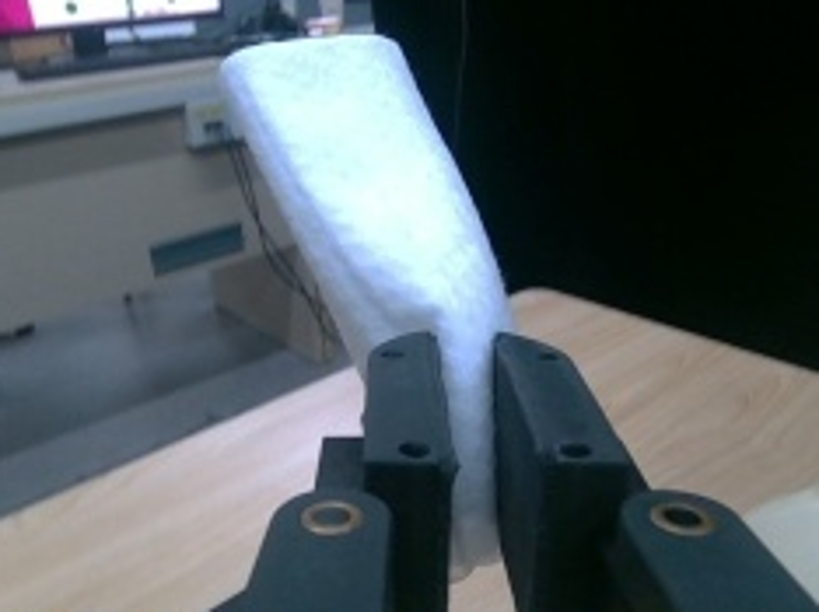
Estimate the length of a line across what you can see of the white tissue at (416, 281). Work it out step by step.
Actual size ≈ 2.7 cm
Edge pixels: (338, 320), (489, 246)
Apparent size = √((489 − 338)² + (320 − 246)²) = 168 px
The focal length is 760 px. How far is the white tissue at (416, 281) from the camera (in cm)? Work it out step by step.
Depth = focal length × actual size / apparent size = 760 × 2.7 / 168 = 12.2 cm
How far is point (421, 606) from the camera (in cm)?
8.0
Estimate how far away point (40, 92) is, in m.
1.31
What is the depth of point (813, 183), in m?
0.93
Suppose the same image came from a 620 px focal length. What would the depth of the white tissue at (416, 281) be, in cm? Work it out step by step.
Depth = focal length × actual size / apparent size = 620 × 2.7 / 168 = 10.0 cm
